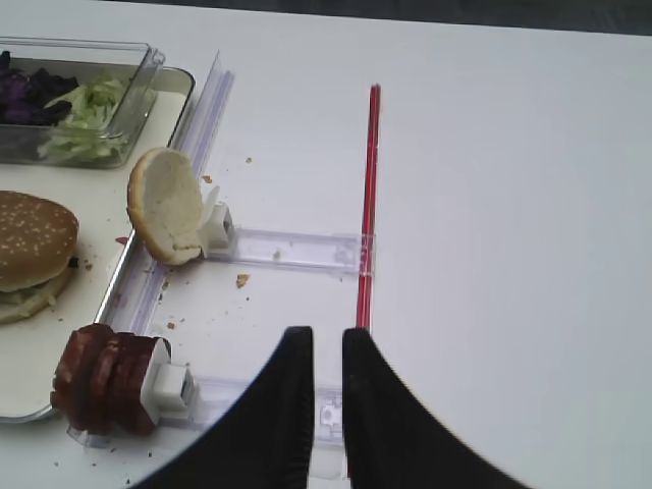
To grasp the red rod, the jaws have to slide right.
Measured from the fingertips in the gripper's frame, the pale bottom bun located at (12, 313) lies 9in to the left, 4in down and 8in forward.
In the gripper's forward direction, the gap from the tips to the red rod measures 15in.
